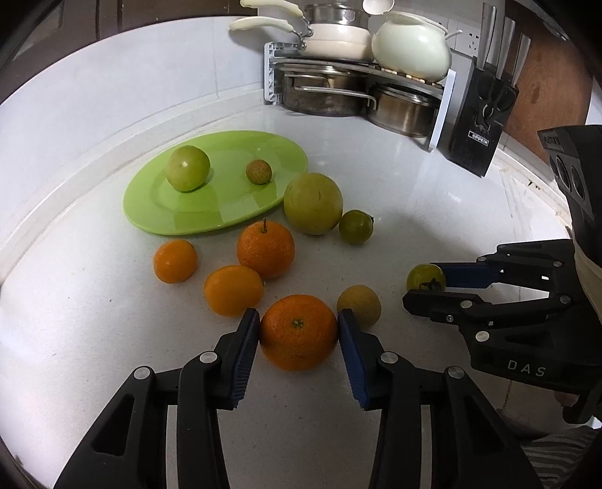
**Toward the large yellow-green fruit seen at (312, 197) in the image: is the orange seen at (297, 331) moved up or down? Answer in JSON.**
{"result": "up"}

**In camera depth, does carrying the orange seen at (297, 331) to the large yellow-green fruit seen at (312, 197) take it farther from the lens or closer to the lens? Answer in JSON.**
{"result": "farther"}

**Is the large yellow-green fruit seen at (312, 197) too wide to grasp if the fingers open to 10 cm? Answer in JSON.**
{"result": false}

